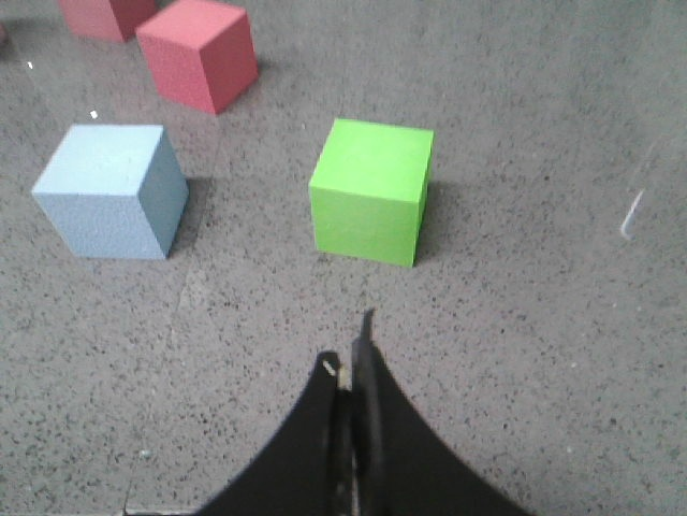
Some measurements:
From the fingertips, how far forward (along the gripper axis) is the green cube?
[1] 82.1 centimeters
[2] 30.7 centimeters
[3] 50.2 centimeters
[4] 18.8 centimeters
[4] 18.8 centimeters
If I want the jaws centered on the green cube vertically in the wrist view, how far up or down do I go?
up 0.4 centimeters
Which way to the green cube from the tool tip, left or right?
[1] left
[2] right
[2] right
